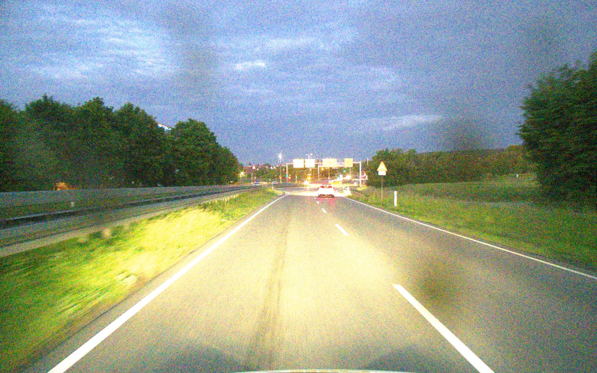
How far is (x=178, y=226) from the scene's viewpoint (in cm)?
1194

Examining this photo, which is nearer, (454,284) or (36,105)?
(454,284)

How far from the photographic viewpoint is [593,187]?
22.1m

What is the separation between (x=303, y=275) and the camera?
8477 mm

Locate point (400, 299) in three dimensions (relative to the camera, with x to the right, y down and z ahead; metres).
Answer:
(1.31, 1.49, 6.78)

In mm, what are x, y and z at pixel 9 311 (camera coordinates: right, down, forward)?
(-2979, 1236, 5085)

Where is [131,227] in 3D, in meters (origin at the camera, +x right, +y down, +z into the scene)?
(-4.04, 0.98, 11.77)

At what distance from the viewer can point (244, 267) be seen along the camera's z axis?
917 cm

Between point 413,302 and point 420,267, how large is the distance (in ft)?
9.93

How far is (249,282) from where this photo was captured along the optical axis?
778cm

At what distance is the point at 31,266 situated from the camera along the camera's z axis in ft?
23.4

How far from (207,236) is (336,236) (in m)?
3.78

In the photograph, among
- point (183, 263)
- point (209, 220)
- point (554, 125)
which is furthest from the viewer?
point (554, 125)

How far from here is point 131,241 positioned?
33.7 ft

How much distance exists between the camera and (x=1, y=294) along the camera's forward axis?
17.0 feet

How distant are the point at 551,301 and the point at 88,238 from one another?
27.1 ft

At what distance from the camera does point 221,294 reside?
22.7ft

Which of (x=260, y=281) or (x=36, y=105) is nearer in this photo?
(x=260, y=281)

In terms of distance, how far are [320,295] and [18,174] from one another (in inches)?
1748

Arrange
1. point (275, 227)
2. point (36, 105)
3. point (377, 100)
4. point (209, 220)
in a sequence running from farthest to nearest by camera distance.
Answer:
1. point (36, 105)
2. point (377, 100)
3. point (275, 227)
4. point (209, 220)

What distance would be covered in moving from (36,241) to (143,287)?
1605 millimetres

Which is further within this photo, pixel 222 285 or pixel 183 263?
pixel 183 263

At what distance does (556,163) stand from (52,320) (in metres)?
25.3
